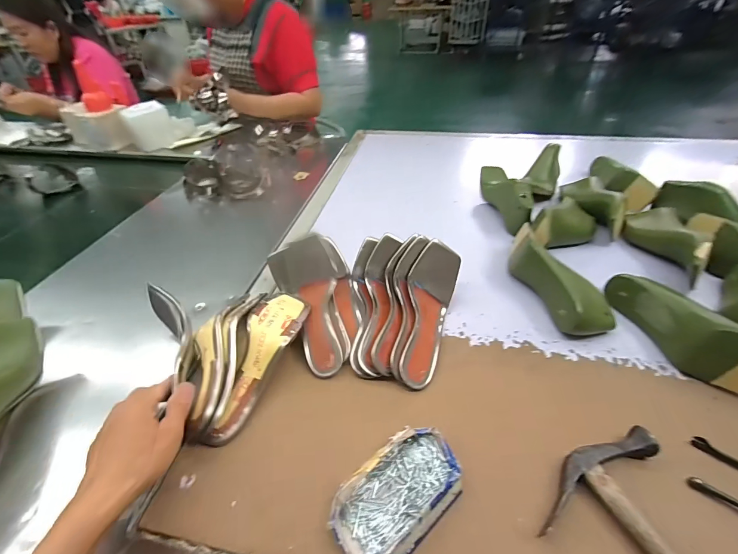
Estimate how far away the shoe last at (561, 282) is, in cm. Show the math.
Edges: (514, 238), (613, 329)
True size ≈ 20.6 cm
Apparent size = √((613 - 514)² + (329 - 238)²) = 134 px
Focal length ≈ 340 px
Depth = focal length × true size / apparent size = 340 × 20.6 / 134 = 52.3 cm
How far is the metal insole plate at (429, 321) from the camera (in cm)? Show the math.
Edges: (441, 242), (406, 386)
True size ≈ 21.3 cm
Apparent size = √((441 - 406)² + (386 - 242)²) = 148 px
Depth = focal length × true size / apparent size = 340 × 21.3 / 148 = 48.9 cm
